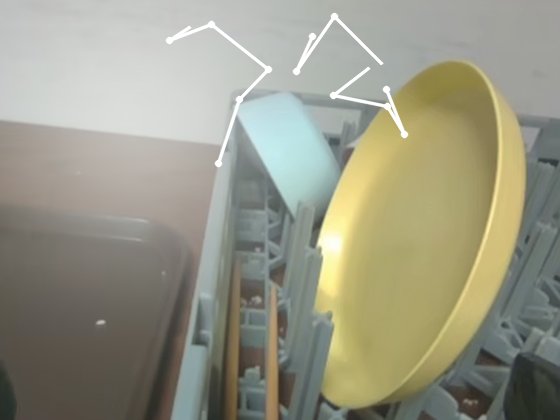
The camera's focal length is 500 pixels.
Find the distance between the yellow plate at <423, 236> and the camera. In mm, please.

280 millimetres

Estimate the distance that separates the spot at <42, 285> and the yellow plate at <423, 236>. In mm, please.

265 millimetres

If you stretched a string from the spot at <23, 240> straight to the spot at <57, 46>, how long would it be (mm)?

275 millimetres

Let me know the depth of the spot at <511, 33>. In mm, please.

555 millimetres

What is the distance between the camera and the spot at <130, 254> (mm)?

398 millimetres

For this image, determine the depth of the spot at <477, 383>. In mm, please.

315 millimetres

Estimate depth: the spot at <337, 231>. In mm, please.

351 millimetres

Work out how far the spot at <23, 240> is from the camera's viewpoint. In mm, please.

394 millimetres

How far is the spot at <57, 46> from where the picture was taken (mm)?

561 millimetres

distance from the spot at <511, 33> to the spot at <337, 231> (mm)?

358 millimetres

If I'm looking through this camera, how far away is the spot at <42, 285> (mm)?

352 millimetres

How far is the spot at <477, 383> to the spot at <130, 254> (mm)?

268 millimetres

